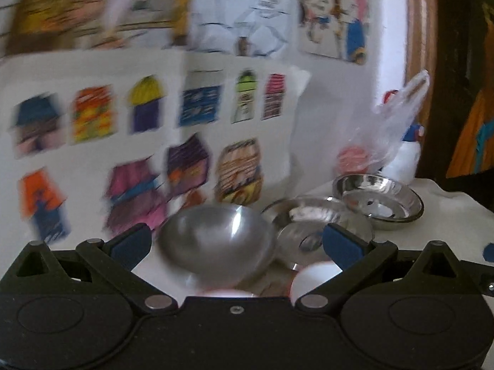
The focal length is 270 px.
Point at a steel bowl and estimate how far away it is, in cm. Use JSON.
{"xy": [223, 244], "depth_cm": 29.0}
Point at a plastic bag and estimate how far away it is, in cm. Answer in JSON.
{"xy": [375, 142], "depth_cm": 45.1}
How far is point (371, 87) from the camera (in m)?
0.562
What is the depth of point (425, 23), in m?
0.435
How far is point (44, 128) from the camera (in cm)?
18.9
